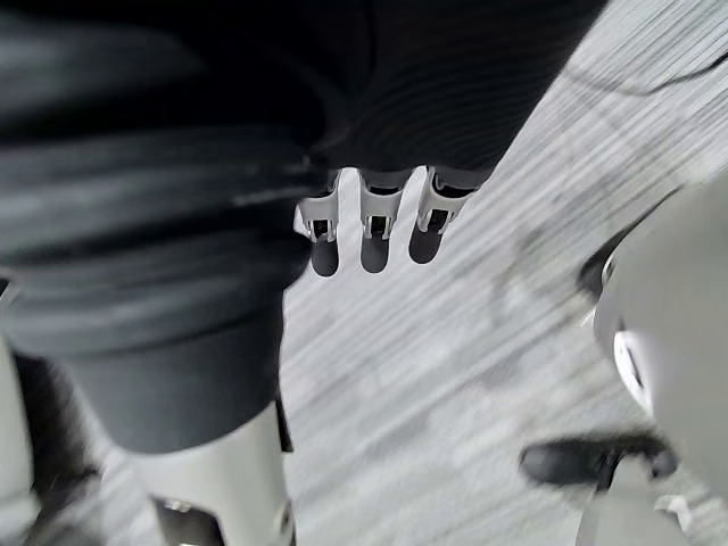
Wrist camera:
> What distance separates the surface at [544, 84] from the camera? Measure in cm.
Seen from the camera, the surface at [544, 84] lies at a depth of 6.1 centimeters.
> Give me the depth of the surface at [595, 207]. Measure in cm.
The scene depth at the surface at [595, 207] is 47.6 centimeters.
> Does the surface at [257, 373] or the surface at [309, 288] sit farther from the camera?
Depth comparison of the surface at [257, 373] and the surface at [309, 288]: the farther is the surface at [309, 288].
